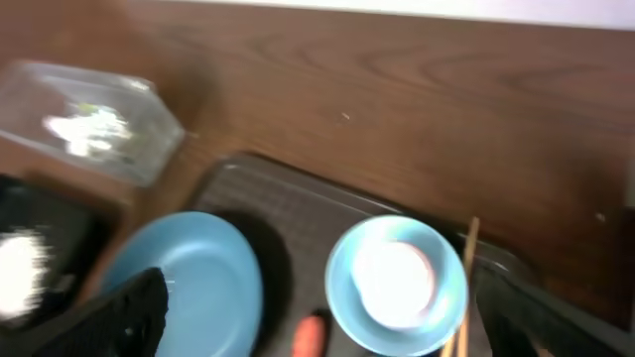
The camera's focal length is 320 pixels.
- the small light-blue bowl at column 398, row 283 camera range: 248 millimetres
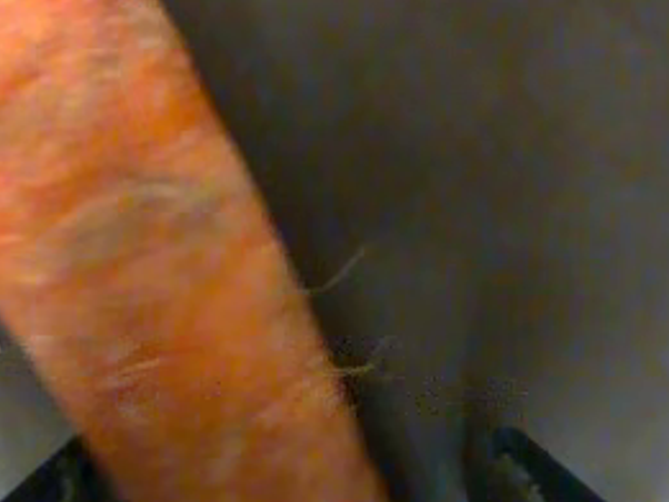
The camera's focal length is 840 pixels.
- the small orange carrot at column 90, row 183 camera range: 87 millimetres
